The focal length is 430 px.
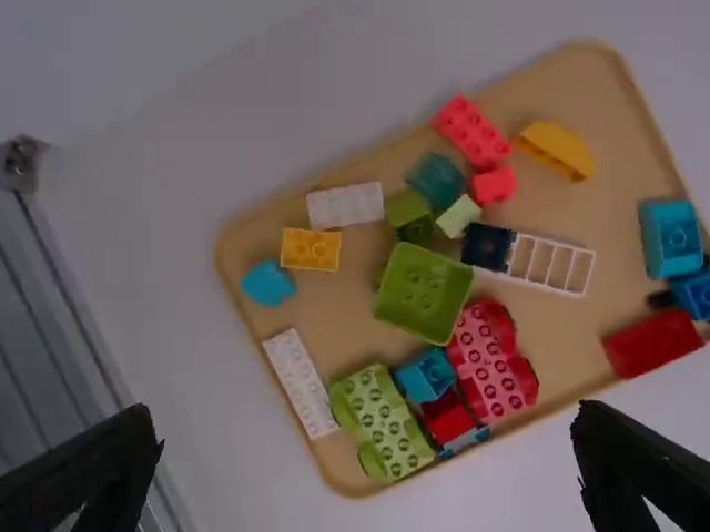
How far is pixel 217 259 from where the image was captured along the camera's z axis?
0.381 metres

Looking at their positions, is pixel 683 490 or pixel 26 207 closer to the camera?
pixel 683 490

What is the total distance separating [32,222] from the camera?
1.246 ft

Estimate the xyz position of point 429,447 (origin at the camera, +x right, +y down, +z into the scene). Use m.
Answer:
(0.054, 0.146, 0.355)

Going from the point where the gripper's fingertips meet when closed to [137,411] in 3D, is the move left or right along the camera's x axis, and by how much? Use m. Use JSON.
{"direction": "left", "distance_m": 0.047}

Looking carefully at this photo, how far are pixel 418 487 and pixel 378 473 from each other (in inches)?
1.95

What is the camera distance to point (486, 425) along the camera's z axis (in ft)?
1.184

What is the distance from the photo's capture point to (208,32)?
1.099 ft

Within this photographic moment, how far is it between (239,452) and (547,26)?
457 millimetres

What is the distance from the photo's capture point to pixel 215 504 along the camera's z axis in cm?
39.6

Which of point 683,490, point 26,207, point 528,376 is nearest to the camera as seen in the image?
point 683,490

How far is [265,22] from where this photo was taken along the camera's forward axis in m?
0.357

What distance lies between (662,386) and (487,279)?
17.8 cm

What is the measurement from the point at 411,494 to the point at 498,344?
0.162 m

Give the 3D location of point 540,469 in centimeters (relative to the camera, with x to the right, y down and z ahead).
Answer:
(15.5, 17.5, 37.8)

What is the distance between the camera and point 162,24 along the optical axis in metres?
0.306

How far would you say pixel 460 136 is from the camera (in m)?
0.344

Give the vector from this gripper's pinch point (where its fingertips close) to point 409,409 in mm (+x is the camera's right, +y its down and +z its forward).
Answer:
(37, 80, 261)

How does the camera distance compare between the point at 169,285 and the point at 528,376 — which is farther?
the point at 169,285

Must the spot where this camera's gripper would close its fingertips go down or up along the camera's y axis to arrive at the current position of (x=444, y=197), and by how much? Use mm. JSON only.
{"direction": "up", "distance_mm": 93}

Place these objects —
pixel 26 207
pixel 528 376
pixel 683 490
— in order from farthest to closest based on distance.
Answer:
1. pixel 26 207
2. pixel 528 376
3. pixel 683 490

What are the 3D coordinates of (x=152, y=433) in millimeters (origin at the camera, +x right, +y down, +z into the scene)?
(-47, 36, 94)

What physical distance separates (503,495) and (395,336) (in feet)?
0.568

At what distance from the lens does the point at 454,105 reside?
1.119 ft

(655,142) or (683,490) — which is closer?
(683,490)

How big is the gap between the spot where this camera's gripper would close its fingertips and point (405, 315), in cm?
24.7

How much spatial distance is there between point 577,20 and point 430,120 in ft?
0.482
